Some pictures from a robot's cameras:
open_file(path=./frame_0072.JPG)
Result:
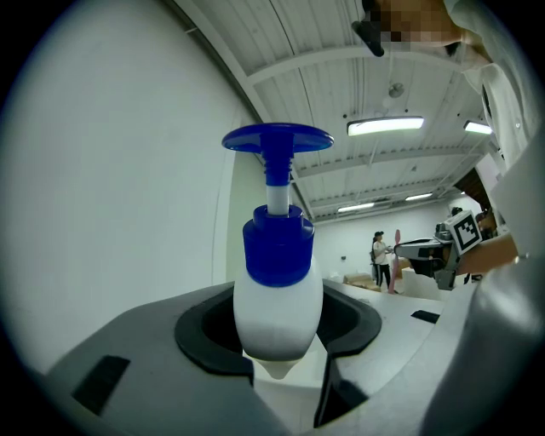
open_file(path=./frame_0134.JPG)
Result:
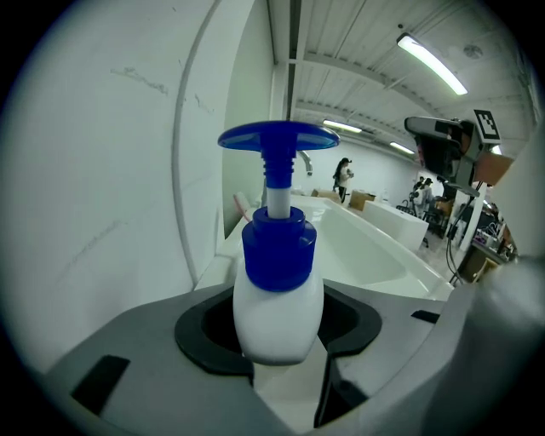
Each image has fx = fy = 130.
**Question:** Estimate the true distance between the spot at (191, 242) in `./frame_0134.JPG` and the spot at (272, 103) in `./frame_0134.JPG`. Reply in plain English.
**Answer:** Around 1.99 meters.

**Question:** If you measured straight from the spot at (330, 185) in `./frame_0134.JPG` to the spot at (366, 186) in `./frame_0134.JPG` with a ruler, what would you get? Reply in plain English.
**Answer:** It's about 1.63 meters.

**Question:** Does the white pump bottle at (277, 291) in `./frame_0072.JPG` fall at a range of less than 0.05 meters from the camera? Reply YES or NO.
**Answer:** NO

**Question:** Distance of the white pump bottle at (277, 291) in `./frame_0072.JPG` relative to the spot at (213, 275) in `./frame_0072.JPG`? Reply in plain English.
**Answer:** ~0.62 meters

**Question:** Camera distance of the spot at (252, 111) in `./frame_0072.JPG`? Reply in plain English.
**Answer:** Maybe 1.37 meters.

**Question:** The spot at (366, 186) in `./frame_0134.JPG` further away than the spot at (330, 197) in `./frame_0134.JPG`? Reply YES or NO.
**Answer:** YES

